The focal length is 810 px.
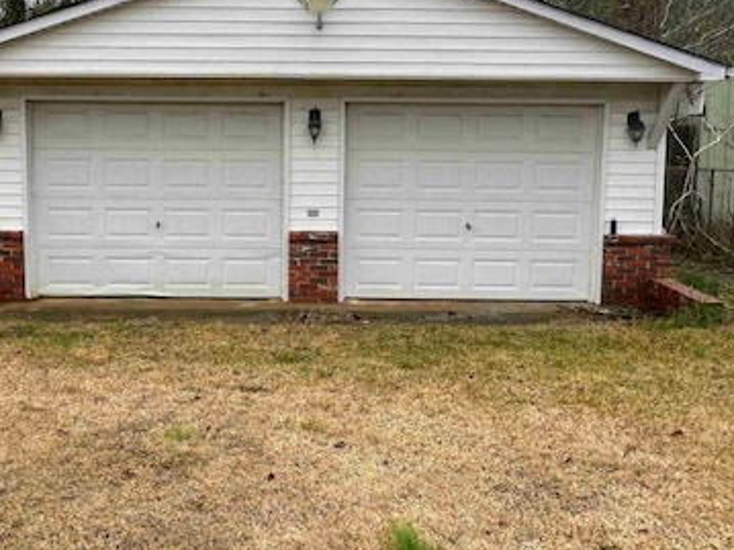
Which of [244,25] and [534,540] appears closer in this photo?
[534,540]

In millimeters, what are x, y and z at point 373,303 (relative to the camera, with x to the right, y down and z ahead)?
(51, 286, 8401)

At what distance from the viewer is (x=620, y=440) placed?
4599mm

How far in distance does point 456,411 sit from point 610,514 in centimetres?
145

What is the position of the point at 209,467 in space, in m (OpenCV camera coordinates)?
(-0.78, 0.94, 4.01)

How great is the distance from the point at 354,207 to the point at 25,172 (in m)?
3.35

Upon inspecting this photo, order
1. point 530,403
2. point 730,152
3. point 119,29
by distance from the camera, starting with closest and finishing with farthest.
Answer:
1. point 530,403
2. point 119,29
3. point 730,152

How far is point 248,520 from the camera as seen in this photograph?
346cm

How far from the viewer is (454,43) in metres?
7.74

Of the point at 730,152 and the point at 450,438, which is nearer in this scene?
the point at 450,438

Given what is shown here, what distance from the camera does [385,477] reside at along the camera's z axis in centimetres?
398

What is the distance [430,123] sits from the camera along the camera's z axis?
27.2 ft

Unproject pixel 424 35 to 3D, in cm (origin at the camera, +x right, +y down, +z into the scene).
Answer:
(54, -228, 771)

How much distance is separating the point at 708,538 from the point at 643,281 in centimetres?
534

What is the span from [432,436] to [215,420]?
4.09 feet

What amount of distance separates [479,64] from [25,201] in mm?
4686

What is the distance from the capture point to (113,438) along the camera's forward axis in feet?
14.3

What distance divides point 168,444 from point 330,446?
86 cm

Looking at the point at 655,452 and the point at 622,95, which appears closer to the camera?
the point at 655,452

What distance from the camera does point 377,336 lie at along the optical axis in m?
7.01

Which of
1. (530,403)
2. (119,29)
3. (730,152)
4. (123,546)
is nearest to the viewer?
(123,546)

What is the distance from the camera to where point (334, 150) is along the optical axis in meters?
8.14

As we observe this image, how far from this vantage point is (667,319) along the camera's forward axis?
7.70m
